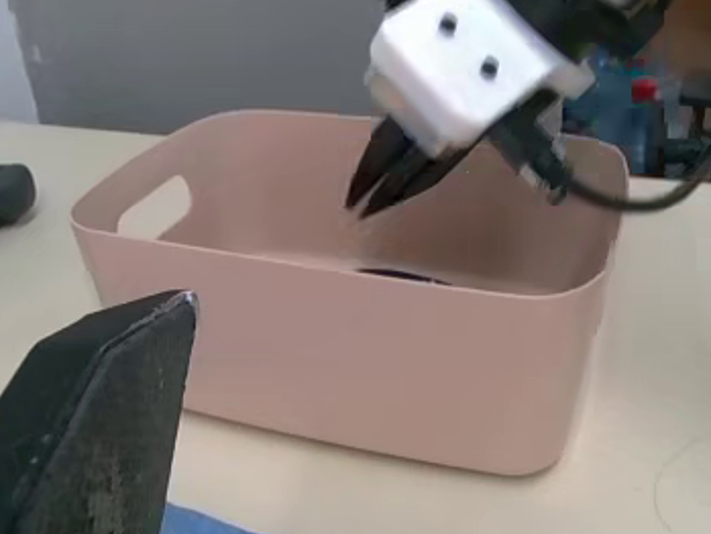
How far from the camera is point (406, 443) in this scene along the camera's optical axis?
323mm

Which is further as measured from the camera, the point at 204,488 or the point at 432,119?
the point at 204,488

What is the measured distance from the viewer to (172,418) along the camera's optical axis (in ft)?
0.304

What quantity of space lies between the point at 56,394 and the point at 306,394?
261 mm

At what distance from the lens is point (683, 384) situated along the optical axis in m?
0.368

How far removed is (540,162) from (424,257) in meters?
0.161

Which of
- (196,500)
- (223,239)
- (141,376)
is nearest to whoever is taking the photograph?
(141,376)

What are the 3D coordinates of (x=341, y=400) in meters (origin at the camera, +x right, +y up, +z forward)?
(-0.006, -0.052, 0.322)

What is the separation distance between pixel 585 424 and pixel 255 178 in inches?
8.92

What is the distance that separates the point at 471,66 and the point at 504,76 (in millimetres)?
13

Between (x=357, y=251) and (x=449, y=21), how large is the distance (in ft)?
0.676

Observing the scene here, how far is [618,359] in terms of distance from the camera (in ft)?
1.263

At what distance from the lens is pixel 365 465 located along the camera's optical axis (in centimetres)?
33.7

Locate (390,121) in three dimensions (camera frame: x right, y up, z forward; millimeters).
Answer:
(15, 62, 340)

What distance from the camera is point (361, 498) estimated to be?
322 millimetres

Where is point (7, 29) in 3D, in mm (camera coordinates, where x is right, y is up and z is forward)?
(-344, 235, 807)

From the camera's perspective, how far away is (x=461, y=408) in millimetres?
304

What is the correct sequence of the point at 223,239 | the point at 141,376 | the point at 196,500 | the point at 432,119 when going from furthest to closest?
the point at 223,239
the point at 196,500
the point at 432,119
the point at 141,376

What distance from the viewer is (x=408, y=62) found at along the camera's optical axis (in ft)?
0.852

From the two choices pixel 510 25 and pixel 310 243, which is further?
pixel 310 243

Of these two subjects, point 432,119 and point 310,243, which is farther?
point 310,243

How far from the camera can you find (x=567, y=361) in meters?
0.290
